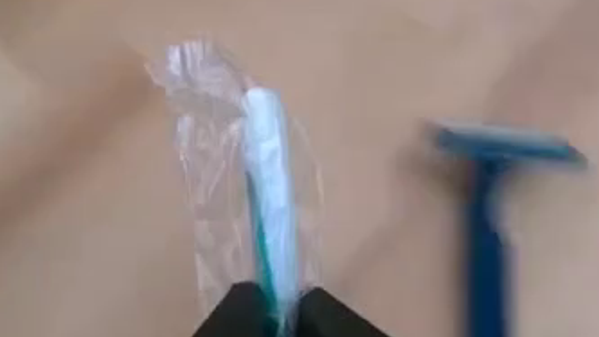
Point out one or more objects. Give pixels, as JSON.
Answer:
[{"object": "clear wrapper", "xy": [267, 195]}]

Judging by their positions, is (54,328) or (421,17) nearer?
(54,328)

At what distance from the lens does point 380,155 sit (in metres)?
0.17

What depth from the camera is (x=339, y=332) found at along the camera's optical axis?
83mm

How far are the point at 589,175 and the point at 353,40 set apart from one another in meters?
0.08

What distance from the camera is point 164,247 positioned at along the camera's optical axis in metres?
0.15

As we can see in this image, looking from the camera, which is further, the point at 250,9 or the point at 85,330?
the point at 250,9

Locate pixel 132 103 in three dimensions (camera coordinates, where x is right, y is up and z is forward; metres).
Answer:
(-0.048, 0.018, 0.163)

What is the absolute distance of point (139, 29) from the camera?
0.554ft

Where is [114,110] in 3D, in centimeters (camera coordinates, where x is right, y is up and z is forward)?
(-5.3, 1.6, 16.1)

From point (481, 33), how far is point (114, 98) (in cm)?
11.4

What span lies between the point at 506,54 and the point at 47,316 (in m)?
0.16

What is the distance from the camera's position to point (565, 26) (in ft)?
0.65

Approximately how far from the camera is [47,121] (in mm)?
157

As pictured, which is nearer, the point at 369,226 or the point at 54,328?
the point at 54,328

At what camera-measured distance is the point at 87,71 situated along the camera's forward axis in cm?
16.2

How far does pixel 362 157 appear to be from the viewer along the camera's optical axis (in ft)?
0.57

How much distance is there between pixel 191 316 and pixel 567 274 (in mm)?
110
